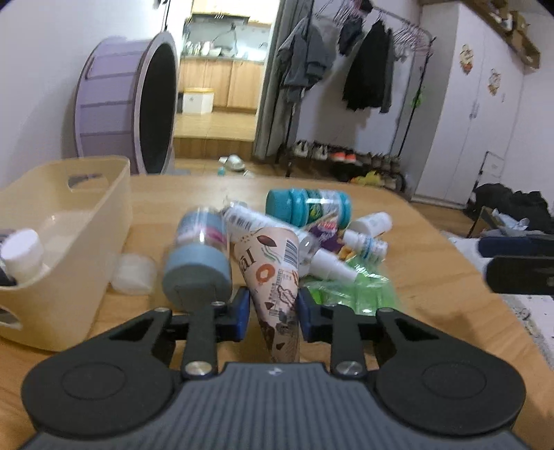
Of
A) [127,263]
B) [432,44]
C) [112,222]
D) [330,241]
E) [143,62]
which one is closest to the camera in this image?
[112,222]

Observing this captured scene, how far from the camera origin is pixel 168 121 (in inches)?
55.72

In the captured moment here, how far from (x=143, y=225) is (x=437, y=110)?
2094 mm

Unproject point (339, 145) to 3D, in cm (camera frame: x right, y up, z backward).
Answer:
(54.0, 72.1, -200.5)

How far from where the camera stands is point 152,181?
13.73 inches

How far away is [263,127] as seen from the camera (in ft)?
5.92

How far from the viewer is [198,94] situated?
259.4cm

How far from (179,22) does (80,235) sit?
323.7cm

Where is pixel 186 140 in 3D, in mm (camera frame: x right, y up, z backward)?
(-700, 731, -1885)

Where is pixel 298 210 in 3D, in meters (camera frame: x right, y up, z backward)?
(0.026, 0.023, -0.265)

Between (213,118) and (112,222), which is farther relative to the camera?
(213,118)

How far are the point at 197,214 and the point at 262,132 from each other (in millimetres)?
1778

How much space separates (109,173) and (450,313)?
0.39 metres

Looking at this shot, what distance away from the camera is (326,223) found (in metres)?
0.25

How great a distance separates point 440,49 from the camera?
1.31 m

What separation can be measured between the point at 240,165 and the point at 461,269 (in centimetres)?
167.8

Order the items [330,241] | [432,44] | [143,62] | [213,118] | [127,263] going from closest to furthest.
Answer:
[127,263] < [330,241] < [143,62] < [432,44] < [213,118]

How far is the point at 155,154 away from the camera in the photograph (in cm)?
141.0

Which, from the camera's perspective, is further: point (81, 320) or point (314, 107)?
point (314, 107)

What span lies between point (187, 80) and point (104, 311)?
3463 millimetres

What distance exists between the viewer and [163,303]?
0.18 metres

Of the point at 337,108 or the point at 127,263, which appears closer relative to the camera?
the point at 127,263

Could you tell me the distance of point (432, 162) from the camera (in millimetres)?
1723
